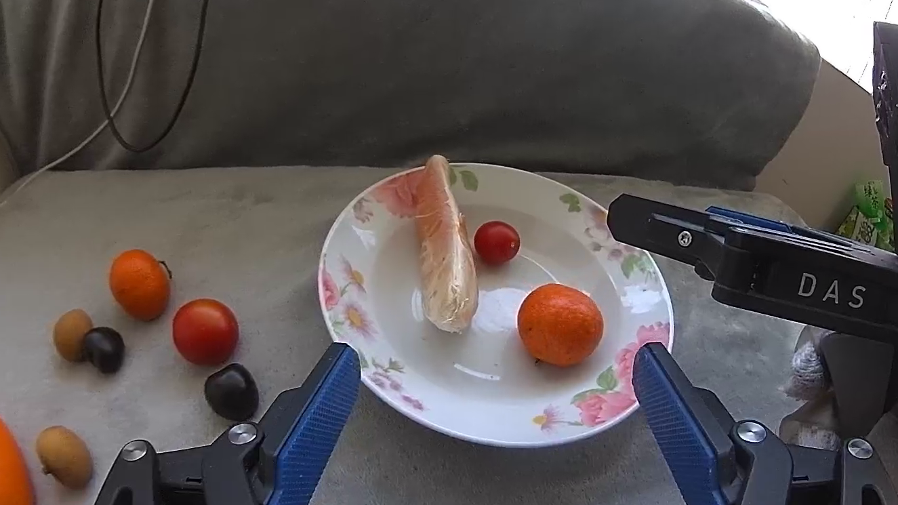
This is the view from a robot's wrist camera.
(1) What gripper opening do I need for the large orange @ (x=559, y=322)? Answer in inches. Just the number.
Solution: 1.6
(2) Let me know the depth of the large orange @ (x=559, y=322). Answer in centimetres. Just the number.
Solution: 18.2
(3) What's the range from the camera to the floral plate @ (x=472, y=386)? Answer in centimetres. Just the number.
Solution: 17.6
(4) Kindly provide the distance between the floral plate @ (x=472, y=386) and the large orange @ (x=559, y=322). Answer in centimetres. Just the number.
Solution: 4.8
